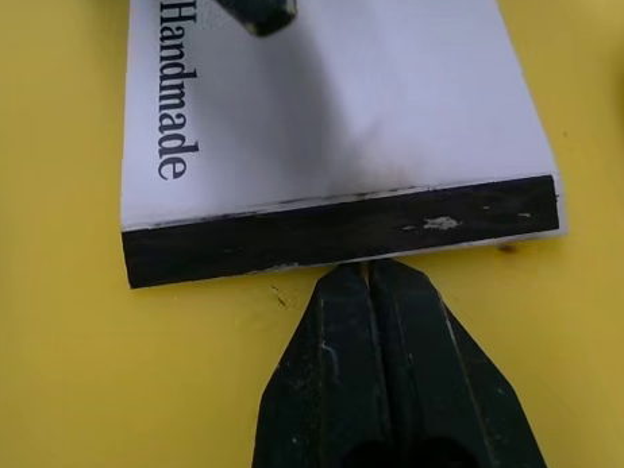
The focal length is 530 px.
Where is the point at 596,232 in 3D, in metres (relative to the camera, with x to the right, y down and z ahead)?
(0.059, 0.000, 0.108)

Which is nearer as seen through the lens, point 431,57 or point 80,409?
point 80,409

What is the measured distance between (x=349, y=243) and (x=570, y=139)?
0.059 meters

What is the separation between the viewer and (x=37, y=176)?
113 mm

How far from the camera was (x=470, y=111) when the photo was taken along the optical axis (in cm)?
11.0

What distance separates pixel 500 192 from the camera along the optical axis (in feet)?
0.339

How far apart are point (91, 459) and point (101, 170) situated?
0.056 metres

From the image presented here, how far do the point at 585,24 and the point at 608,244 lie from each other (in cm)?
6.4

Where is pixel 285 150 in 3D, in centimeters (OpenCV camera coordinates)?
(-0.5, -1.6, 10.5)

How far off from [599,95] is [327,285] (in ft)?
0.281

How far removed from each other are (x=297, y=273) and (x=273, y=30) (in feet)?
0.163

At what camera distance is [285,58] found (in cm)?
11.3

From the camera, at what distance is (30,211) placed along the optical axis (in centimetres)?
10.9

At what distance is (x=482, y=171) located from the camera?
10.4 cm

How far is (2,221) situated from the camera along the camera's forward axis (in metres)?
0.109

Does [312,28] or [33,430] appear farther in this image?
[312,28]

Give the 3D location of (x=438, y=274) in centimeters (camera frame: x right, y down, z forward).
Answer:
(2.4, 0.8, 10.2)

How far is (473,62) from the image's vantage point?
0.115 meters

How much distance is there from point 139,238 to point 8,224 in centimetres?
3.2

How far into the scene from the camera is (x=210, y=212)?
10.0cm
